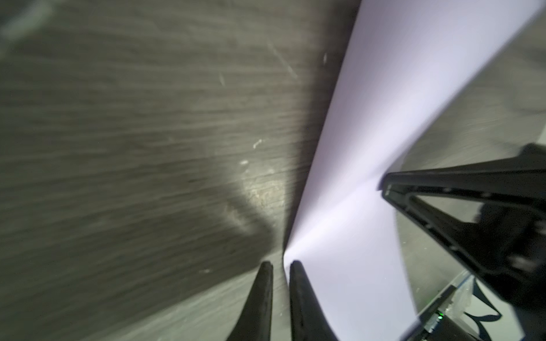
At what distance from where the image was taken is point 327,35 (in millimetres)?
71

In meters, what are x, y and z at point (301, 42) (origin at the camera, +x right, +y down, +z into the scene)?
(0.010, -0.043, 0.068)

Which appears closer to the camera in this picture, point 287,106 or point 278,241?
point 287,106

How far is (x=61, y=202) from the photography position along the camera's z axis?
0.179 ft

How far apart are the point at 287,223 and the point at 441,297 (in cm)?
48.3

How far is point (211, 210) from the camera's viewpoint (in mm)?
77

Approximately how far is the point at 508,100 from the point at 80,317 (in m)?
0.361

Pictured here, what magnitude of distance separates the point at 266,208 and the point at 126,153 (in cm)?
5.6

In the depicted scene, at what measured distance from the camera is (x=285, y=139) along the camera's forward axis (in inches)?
3.20

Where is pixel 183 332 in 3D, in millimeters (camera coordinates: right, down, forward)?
(-41, 70, 94)

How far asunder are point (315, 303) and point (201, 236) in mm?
48

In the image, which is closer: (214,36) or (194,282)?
(214,36)

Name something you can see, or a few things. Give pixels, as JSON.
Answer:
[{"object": "paper", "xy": [370, 148]}]

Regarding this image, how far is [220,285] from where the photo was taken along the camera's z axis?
0.094 meters

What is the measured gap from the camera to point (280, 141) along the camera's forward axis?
3.16 inches

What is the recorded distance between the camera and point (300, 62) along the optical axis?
7.1 cm

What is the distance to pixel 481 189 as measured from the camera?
9.6 centimetres

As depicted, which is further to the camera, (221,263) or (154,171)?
(221,263)
